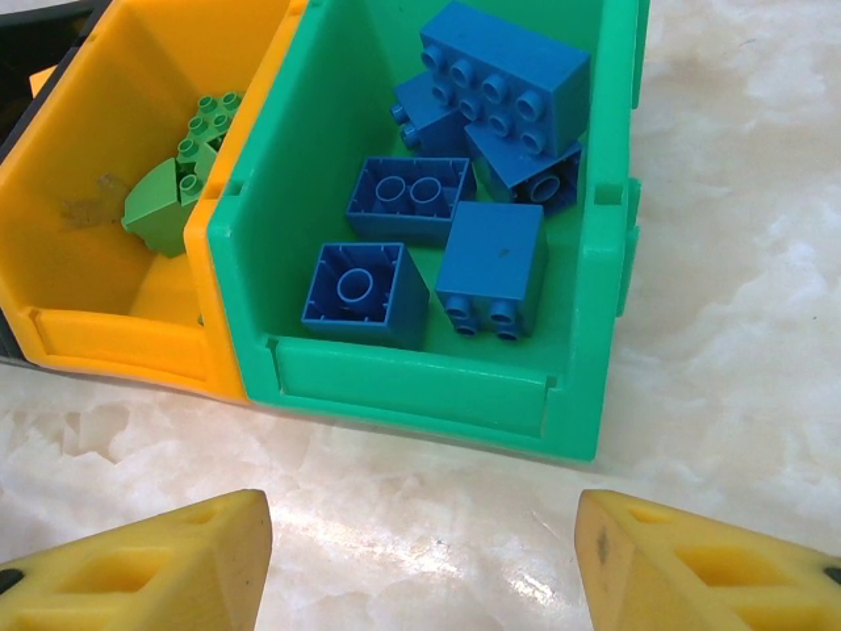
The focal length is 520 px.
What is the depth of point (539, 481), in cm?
17.7
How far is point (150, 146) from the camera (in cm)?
26.3
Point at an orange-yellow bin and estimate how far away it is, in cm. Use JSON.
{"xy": [95, 303], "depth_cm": 24.1}
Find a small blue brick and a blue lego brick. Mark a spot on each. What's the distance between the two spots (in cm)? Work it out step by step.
Small blue brick: at (434, 128), depth ≈ 21.8 cm
Blue lego brick: at (369, 295), depth ≈ 17.6 cm
Gap in the image plane ≈ 7.6 cm
Depth gap = 21.8 - 17.6 = 4.2 cm
Total distance = √(gap in the image plane² + depth gap²) = √(7.6² + 4.2²) = 8.7 cm
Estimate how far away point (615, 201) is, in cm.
13.1
